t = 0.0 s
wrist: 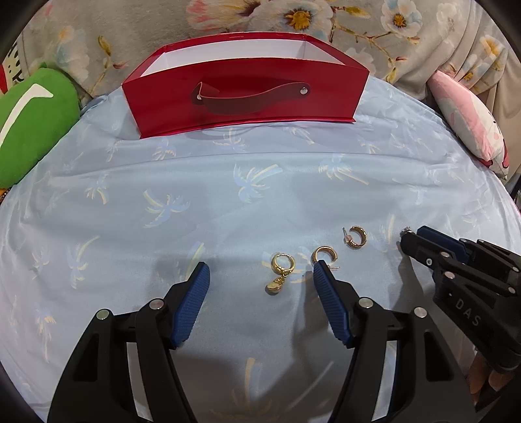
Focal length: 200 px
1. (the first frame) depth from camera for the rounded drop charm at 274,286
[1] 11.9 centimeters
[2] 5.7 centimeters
[1] 11.9 centimeters
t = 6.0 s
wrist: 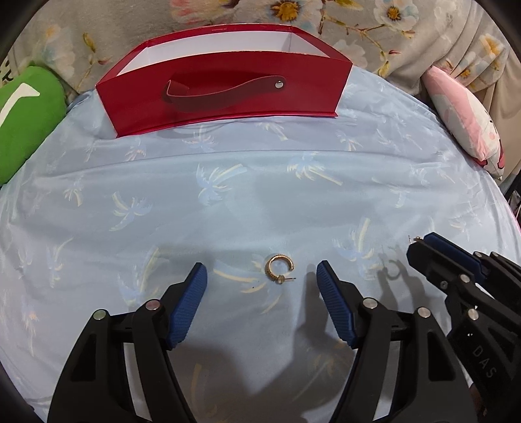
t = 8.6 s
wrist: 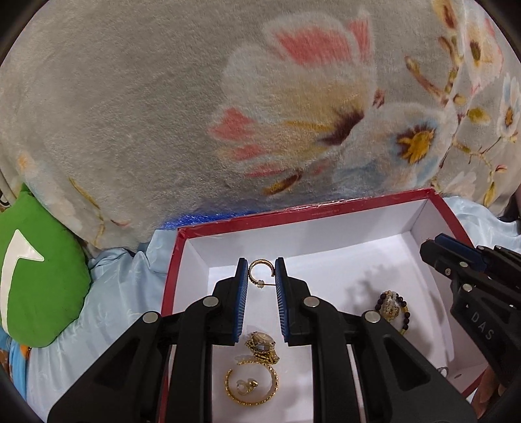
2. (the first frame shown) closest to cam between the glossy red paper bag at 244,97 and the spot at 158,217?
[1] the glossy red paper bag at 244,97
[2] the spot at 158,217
[2] the spot at 158,217
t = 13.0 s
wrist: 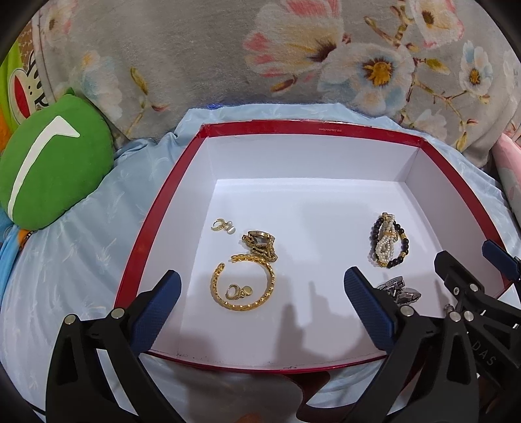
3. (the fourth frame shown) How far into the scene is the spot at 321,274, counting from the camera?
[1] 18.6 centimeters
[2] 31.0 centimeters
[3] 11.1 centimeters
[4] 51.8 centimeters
[1] 18.6 centimeters
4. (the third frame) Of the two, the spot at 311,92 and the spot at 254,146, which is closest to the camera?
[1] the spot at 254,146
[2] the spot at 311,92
[2] the spot at 311,92
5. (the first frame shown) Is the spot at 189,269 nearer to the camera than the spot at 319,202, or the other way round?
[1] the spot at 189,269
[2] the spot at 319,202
[1] the spot at 189,269
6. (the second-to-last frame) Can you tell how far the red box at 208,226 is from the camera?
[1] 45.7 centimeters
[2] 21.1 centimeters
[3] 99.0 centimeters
[2] 21.1 centimeters
